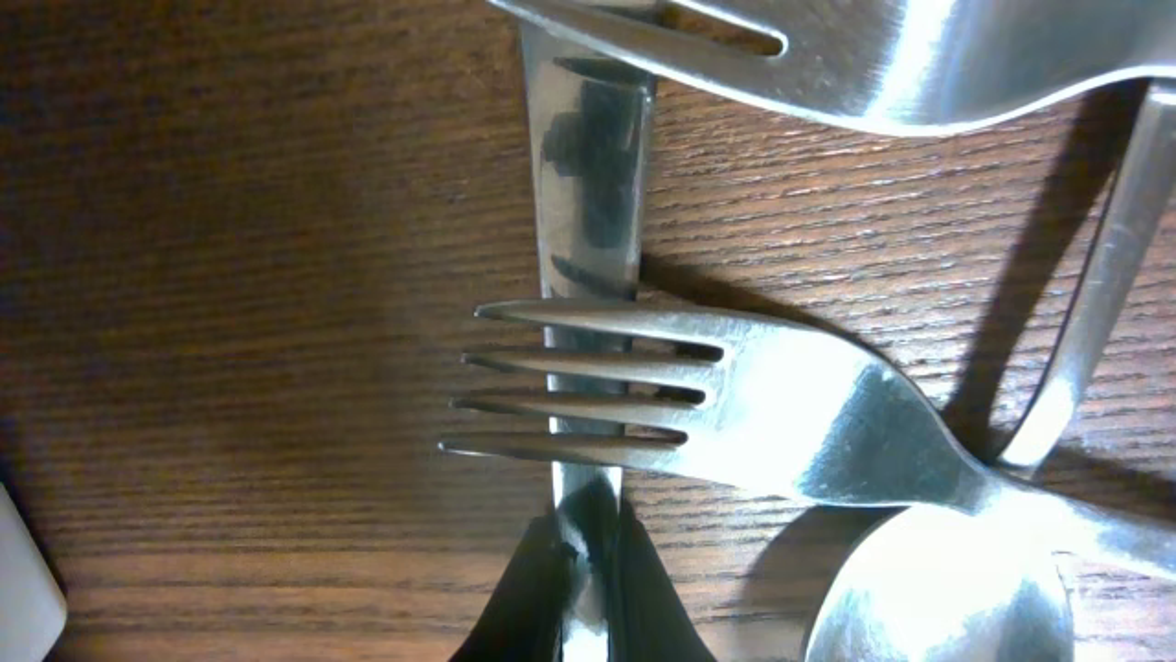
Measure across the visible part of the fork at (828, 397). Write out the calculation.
True span ≈ 2.4 cm
Endpoints: (810, 501), (839, 336)
Span in pixels = sqrt((839 - 810)^2 + (501 - 336)^2) = 168 px
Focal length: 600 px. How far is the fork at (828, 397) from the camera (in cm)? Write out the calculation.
Distance from the camera = focal length * true span / span in pixels = 600 * 2.4 / 168 = 8.6 cm
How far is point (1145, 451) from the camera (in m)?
0.09
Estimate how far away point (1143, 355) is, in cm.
8.1
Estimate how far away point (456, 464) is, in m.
0.09
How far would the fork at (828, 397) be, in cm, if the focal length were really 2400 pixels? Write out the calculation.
Distance from the camera = focal length * true span / span in pixels = 2400 * 2.4 / 168 = 34.3 cm
